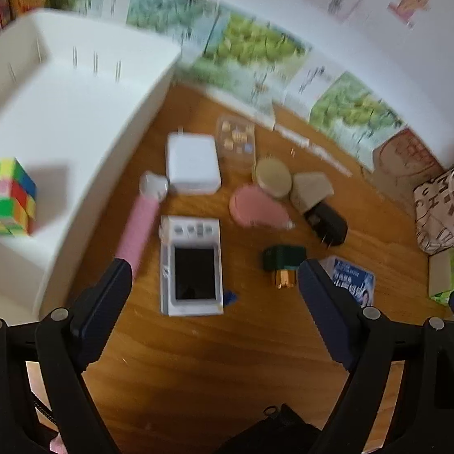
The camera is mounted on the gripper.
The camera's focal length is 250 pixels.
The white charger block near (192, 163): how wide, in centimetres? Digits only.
5.5

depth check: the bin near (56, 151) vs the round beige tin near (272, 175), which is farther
round beige tin

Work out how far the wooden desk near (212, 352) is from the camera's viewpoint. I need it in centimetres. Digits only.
21.3

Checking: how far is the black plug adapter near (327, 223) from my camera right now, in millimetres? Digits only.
287

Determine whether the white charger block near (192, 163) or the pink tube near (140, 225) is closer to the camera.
pink tube

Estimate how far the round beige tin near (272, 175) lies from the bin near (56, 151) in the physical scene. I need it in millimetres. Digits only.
255

